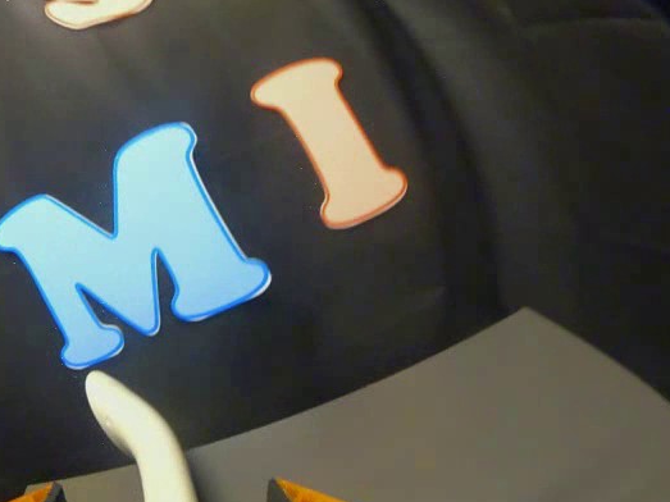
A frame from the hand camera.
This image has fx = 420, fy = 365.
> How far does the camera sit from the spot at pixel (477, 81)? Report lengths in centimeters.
The depth is 65.1 cm.
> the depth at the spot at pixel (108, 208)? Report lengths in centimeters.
Estimated at 54.9 cm.
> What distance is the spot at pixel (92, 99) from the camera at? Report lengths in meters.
0.524 m.
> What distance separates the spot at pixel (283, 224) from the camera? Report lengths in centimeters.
That's 64.5 cm.
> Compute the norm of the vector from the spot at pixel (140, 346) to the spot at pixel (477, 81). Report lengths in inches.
30.3 in
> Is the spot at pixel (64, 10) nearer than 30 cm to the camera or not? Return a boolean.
false
